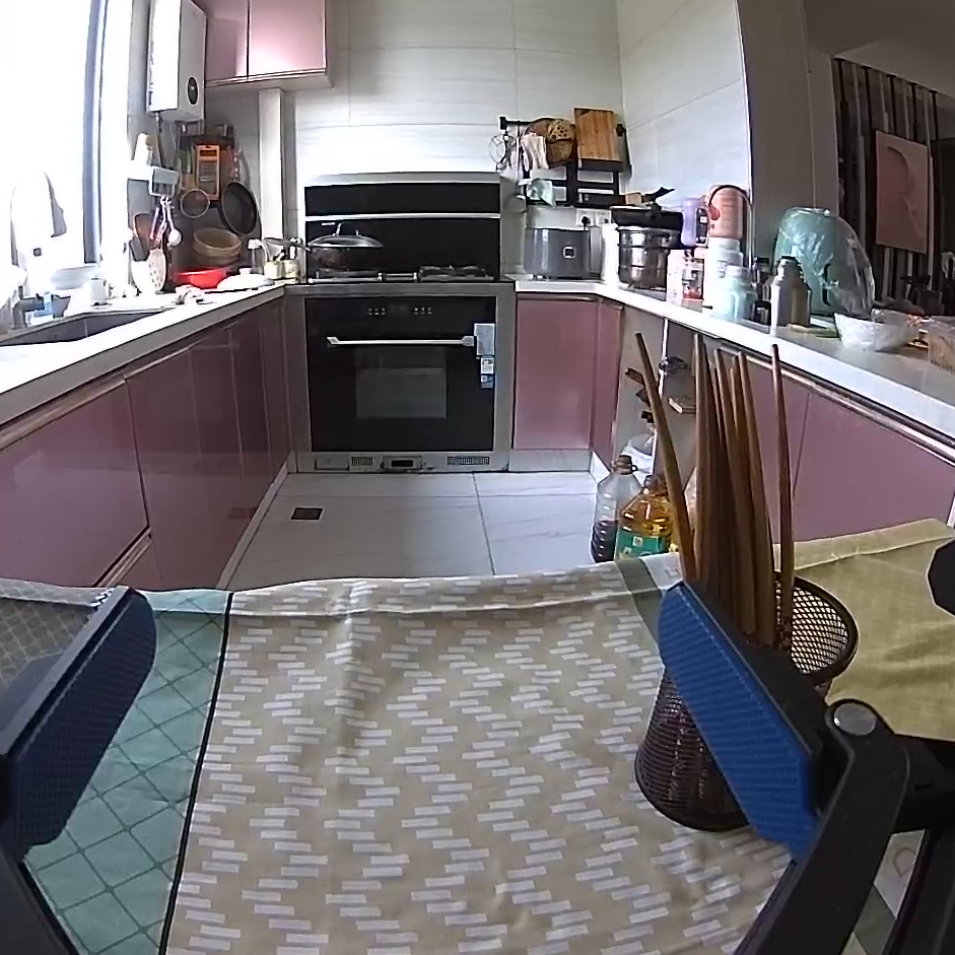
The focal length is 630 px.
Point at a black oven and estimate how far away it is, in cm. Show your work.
Location: (408, 373)
Edge pixels: (308, 379), (504, 379)
Span in pixels = 504 - 308 = 196 px
Real span ≈ 79.7 cm
Depth = focal length * real span / span in pixels = 630 * 79.7 / 196 = 256.2 cm
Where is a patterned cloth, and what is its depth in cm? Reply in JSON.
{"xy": [452, 770], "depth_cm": 27.3}
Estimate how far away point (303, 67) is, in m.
2.444
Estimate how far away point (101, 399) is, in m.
0.993
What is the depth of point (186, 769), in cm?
26.5
